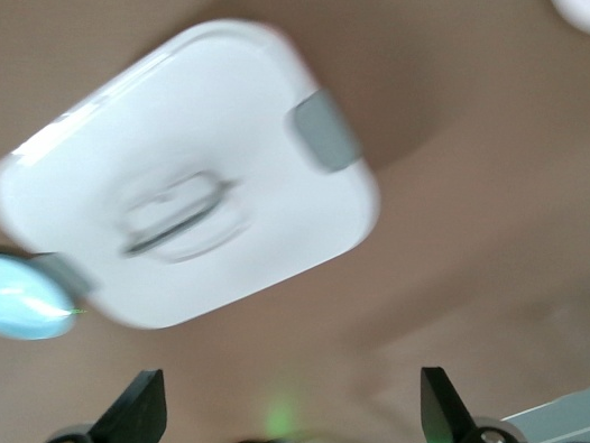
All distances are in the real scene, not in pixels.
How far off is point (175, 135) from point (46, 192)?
0.472 feet

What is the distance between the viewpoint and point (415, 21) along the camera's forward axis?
432 mm

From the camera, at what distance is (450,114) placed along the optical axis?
19.09 inches

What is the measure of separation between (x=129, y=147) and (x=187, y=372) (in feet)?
1.882

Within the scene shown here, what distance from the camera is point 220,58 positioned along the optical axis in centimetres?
32.2

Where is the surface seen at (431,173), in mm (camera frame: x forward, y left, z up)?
(531, -170, 60)

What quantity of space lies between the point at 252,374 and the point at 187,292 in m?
0.395

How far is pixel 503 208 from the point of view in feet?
1.802

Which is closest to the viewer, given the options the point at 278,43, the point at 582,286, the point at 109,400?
the point at 278,43

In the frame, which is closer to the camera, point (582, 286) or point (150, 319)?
point (150, 319)

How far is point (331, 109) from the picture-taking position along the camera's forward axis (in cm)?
34.1

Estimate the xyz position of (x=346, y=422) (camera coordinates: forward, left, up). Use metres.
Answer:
(0.887, -0.105, -0.412)

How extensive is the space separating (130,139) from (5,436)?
102.0 cm

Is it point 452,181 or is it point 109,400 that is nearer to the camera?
point 452,181

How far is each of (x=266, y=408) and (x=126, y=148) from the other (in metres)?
0.673

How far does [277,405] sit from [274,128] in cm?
68.1

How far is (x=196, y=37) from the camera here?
317 millimetres

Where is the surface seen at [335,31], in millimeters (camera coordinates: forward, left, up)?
(446, -43, 197)

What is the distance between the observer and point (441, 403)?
0.395ft

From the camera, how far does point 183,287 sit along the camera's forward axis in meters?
0.472

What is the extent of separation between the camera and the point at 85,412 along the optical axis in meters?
0.942

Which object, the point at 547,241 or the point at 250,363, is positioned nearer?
the point at 547,241

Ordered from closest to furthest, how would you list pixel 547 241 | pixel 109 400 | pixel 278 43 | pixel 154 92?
pixel 278 43 < pixel 154 92 < pixel 547 241 < pixel 109 400
